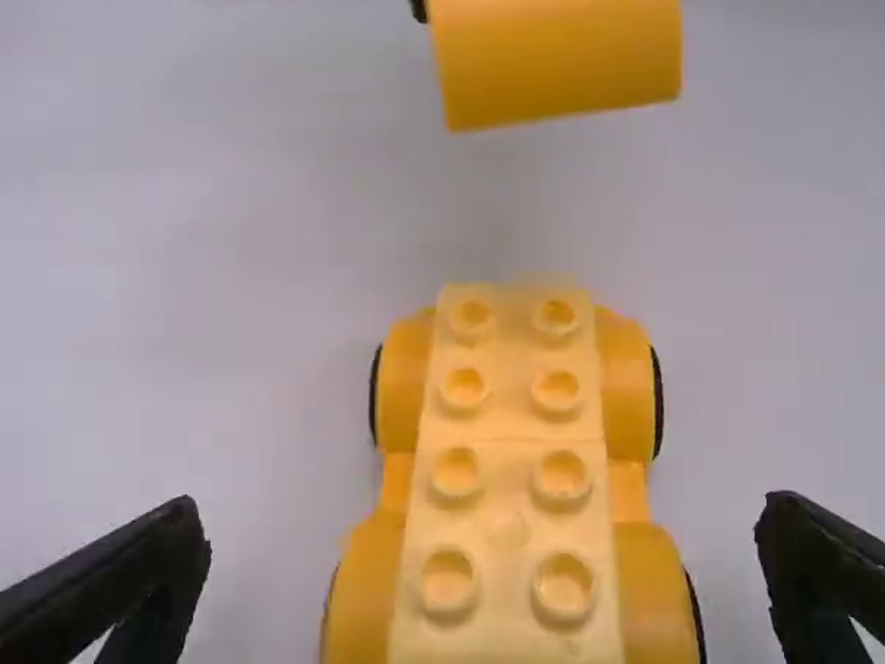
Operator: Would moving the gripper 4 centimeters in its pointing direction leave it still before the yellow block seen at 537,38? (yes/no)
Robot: no
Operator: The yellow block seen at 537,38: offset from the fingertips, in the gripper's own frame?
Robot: 0.7 centimeters to the right, 7.3 centimeters up and 1.7 centimeters forward
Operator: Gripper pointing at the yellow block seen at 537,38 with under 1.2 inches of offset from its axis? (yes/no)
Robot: no
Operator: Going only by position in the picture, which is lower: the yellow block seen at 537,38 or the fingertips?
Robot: the fingertips
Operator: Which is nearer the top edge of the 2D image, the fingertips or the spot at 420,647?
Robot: the fingertips
